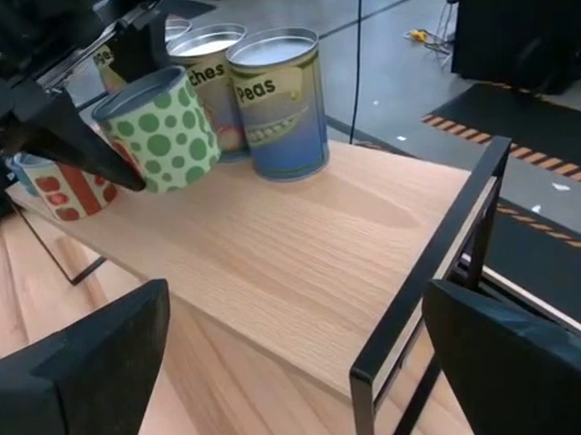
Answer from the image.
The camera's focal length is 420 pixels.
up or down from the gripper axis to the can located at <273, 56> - up
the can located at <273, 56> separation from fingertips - 22.2 centimetres
